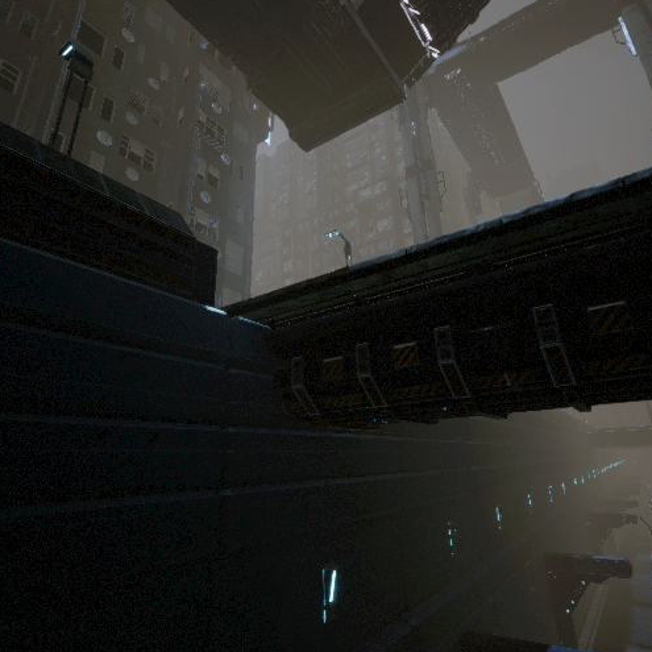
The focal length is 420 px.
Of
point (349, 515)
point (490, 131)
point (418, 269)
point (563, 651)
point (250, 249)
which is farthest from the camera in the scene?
point (490, 131)

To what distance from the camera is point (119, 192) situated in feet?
22.5

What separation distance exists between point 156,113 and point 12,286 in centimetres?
2065

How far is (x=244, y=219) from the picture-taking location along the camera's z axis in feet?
83.4

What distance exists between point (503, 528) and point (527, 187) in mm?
48052

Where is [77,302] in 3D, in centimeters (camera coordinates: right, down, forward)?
(-308, -31, 527)

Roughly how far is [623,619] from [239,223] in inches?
1318

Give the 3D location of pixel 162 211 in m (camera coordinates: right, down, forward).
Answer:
(-2.98, -2.11, 7.62)

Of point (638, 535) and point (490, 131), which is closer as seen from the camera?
point (490, 131)

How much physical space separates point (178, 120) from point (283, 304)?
18857mm

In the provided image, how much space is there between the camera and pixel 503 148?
4492 cm

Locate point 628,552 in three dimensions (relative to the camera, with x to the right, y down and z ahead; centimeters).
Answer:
(3082, 2284, 4402)

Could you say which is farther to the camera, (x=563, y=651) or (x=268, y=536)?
(x=563, y=651)

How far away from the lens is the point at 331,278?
20.7 feet

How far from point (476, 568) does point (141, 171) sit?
21638 mm

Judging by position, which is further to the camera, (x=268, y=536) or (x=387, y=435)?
(x=387, y=435)

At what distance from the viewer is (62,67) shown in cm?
1568

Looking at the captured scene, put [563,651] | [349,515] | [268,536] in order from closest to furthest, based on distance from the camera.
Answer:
[268,536]
[349,515]
[563,651]

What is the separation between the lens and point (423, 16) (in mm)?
15662

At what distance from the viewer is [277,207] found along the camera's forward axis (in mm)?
68597

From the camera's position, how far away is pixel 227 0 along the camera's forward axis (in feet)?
50.8

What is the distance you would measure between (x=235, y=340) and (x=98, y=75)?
1674 centimetres

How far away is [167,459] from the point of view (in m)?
5.91
